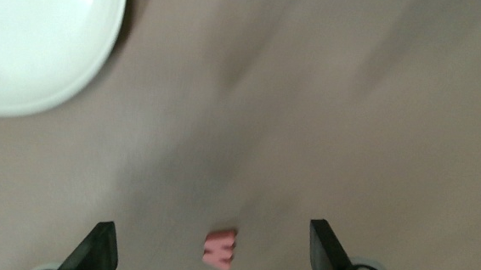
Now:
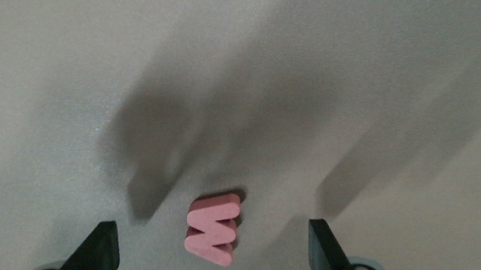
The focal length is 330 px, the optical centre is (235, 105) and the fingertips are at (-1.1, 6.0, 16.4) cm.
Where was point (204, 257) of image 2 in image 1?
[213, 267]
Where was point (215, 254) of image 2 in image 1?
[220, 265]
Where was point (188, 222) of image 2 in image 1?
[204, 247]
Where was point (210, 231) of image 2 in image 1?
[217, 252]
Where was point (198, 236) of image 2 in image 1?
[210, 255]
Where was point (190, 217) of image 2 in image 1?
[206, 244]
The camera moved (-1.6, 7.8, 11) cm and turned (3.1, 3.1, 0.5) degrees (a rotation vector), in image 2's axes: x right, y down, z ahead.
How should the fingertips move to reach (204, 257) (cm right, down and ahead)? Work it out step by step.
Match in image 1: (213, 267)
Lens distortion: small
With the camera's turn undone = (213, 267) rotated by (-3.1, -3.1, -0.5) degrees = (196, 291)
Disparity in y = 291 - 257 = 34 px
Pixels from centre = 291 - 105 = 186 px
Depth = (focal length · move down - pixels from centre · move ahead) / disparity = (330 · 7.8 - 186 · 11) / 34 = (2574 - 2046) / 34 = 528 / 34 = 15.5 cm
Right of the camera = (x - centre x) · depth / focal length = (204 - 235) · 15.5 / 330 = -1.5 cm
Down from the camera = (y - centre y) · depth / focal length = (257 - 105) · 15.5 / 330 = 7.1 cm
Offset = (right, down, depth) - fingertips = (-1.5, 7.1, 15.5) - (-1.1, 6.0, 16.4) = (-0.4, 1.1, -0.9) cm
Would the fingertips close on that exact spot? yes
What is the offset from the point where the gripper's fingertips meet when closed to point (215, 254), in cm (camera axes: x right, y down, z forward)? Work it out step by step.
Match in image 1: (220, 265)
Lens distortion: small
With the camera's turn undone = (220, 265) rotated by (-3.1, -3.1, -0.5) degrees = (203, 289)
Disparity in y = 289 - 254 = 35 px
Pixels from centre = 289 - 105 = 184 px
Depth = (focal length · move down - pixels from centre · move ahead) / disparity = (330 · 7.8 - 184 · 11) / 35 = (2574 - 2024) / 35 = 550 / 35 = 15.7 cm
Right of the camera = (x - centre x) · depth / focal length = (215 - 235) · 15.7 / 330 = -1.0 cm
Down from the camera = (y - centre y) · depth / focal length = (254 - 105) · 15.7 / 330 = 7.1 cm
Offset = (right, down, depth) - fingertips = (-1.0, 7.1, 15.7) - (-1.1, 6.0, 16.4) = (0.1, 1.1, -0.7) cm
Would the fingertips close on that exact spot? maybe
